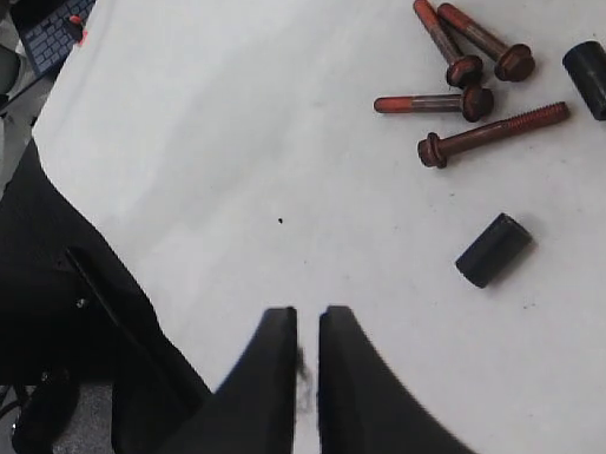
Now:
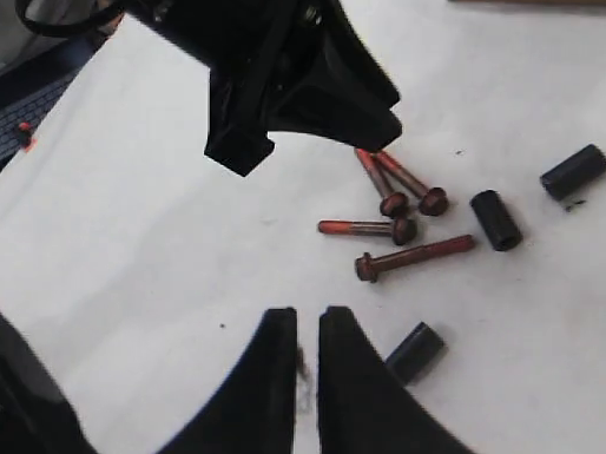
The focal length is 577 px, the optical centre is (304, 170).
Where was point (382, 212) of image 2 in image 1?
[449, 82]
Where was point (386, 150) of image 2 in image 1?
[452, 3]
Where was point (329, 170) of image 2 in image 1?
[387, 35]
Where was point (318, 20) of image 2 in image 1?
moved
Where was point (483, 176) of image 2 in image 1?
[581, 23]
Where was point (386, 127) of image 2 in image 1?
moved
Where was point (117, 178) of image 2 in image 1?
[165, 67]
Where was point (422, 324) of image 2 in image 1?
[502, 217]
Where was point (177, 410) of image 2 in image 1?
[242, 307]
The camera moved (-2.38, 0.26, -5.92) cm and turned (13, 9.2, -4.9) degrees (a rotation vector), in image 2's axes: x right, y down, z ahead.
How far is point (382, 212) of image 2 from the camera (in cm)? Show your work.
In image 1: (449, 82)
Lens distortion: small
Without the rotation = (449, 82) rotated by (-13, -9.2, 4.9) degrees = (354, 223)
Parallax in x = 354 - 382 = -28 px
Pixels from centre = 354 - 304 = 50 px
Depth = (focal length * move right - pixels from centre * move ahead) / parallax = (577 * (-2.38) - 50 * (-5.92)) / (-28) = (-1373.26 - (-296)) / (-28) = -1077.26 / (-28) = 38.5 cm
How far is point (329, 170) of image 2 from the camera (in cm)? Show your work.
In image 1: (387, 35)
Lens distortion: small
Without the rotation = (387, 35) rotated by (-13, -9.2, 4.9) degrees = (298, 172)
Parallax in x = 298 - 329 = -31 px
Pixels from centre = 298 - 304 = -6 px
Depth = (focal length * move right - pixels from centre * move ahead) / parallax = (577 * (-2.38) - (-6) * (-5.92)) / (-31) = (-1373.26 - 35.52) / (-31) = -1408.78 / (-31) = 45.4 cm
